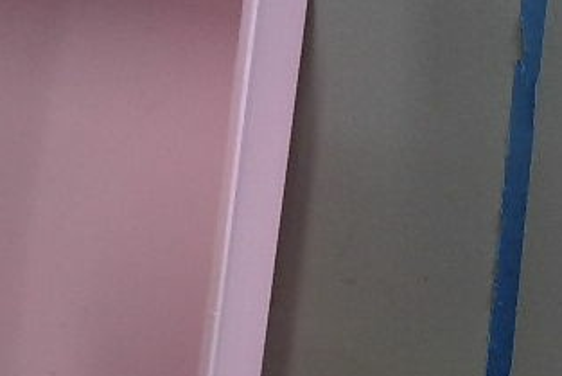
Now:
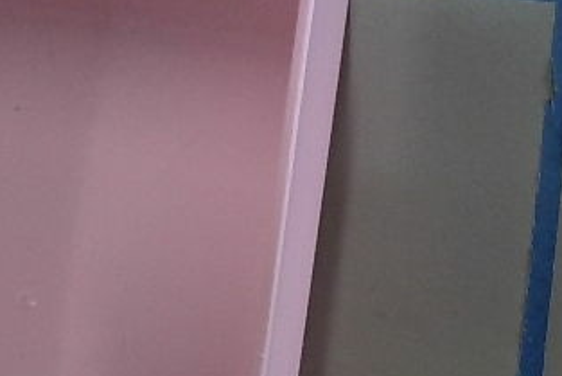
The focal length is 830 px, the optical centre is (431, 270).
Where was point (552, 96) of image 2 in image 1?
[521, 56]
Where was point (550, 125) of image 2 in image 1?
[520, 86]
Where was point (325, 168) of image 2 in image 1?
[290, 132]
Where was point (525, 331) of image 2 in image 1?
[495, 297]
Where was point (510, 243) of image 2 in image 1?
[480, 207]
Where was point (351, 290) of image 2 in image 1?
[318, 257]
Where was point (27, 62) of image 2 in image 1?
out of view
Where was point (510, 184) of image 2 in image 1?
[480, 147]
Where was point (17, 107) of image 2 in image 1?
out of view
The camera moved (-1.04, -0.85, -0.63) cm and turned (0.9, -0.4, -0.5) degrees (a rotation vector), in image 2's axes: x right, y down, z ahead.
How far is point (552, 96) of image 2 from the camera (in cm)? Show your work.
Same point in image 1: (521, 56)
Lens distortion: small
With the camera's turn undone = (521, 56) rotated by (-0.9, 0.4, 0.5) degrees = (528, 71)
Shift in y = 71 - 96 = -25 px
Pixels from centre = 71 - 270 = -199 px
Depth = (focal length * move down - pixels from centre * move ahead) / shift = (830 * (-0.85) - (-199) * (-0.63)) / (-25) = (-705.5 - 125.37) / (-25) = -830.87 / (-25) = 33.2 cm
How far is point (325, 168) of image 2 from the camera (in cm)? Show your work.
Same point in image 1: (290, 132)
Lens distortion: small
With the camera's turn undone = (290, 132) rotated by (-0.9, 0.4, 0.5) degrees = (297, 144)
Shift in x = 297 - 325 = -28 px
Pixels from centre = 297 - 431 = -134 px
Depth = (focal length * move right - pixels from centre * move ahead) / shift = (830 * (-1.04) - (-134) * (-0.63)) / (-28) = (-863.2 - 84.42) / (-28) = -947.62 / (-28) = 33.8 cm
